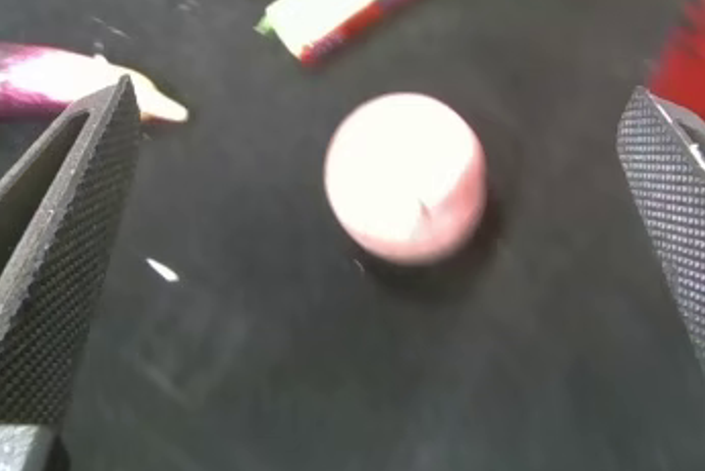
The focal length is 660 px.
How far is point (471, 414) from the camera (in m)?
0.272
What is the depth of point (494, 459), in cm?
26.4
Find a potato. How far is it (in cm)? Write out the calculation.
Pixel: (408, 180)
Edge pixels: (406, 94), (406, 264)
Apparent size = 264 - 94 = 170 px
Real size ≈ 7.1 cm
Distance from the camera = focal length * real size / apparent size = 660 * 7.1 / 170 = 27.6 cm
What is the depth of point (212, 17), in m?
0.370
